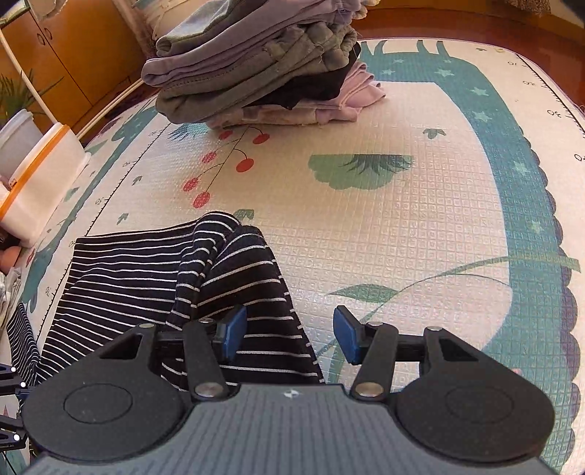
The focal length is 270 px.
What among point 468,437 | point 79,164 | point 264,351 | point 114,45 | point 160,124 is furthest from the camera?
point 114,45

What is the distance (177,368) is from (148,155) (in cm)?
43.2

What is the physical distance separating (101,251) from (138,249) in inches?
3.27

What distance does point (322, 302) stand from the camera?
180 millimetres

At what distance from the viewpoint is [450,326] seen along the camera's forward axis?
0.461ft

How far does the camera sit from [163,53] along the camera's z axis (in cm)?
24.6

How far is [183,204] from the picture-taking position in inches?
11.90

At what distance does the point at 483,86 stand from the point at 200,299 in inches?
17.16

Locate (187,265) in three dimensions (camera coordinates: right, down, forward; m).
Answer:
(-0.074, 0.014, 0.186)

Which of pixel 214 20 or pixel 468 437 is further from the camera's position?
pixel 214 20

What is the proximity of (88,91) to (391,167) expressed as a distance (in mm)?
1625

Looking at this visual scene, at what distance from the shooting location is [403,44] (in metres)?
0.410

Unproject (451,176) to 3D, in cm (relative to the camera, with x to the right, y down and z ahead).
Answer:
(13.9, -6.1, 20.0)

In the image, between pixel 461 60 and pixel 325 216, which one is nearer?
pixel 325 216

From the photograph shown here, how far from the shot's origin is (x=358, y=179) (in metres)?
0.232

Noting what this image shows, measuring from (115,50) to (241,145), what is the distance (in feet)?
5.224

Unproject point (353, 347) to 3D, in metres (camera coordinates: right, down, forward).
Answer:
(0.023, 0.037, 0.092)

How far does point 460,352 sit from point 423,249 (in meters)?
0.119

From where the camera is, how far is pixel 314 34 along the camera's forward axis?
0.189m

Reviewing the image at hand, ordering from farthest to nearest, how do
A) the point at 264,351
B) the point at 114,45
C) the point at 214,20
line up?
the point at 114,45
the point at 214,20
the point at 264,351

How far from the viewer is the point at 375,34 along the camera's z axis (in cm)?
50.1

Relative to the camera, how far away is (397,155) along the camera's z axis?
0.234 meters

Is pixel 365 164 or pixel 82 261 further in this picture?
pixel 82 261
